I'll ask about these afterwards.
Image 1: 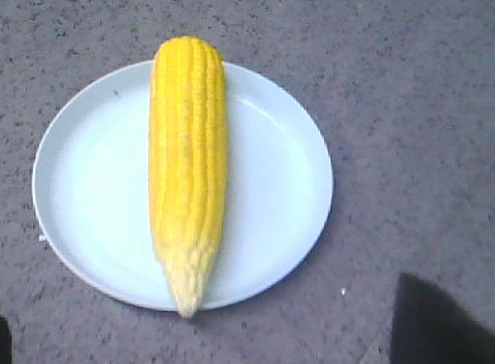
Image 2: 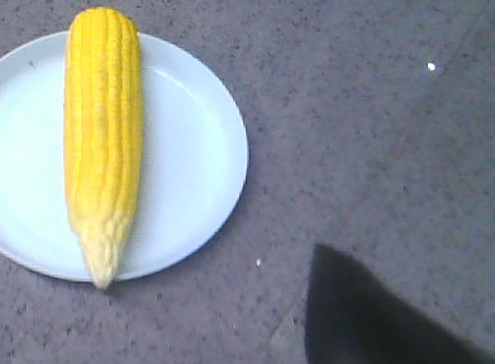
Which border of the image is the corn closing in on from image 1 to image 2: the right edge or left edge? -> left edge
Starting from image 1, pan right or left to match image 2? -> right
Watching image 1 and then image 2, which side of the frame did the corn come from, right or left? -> right
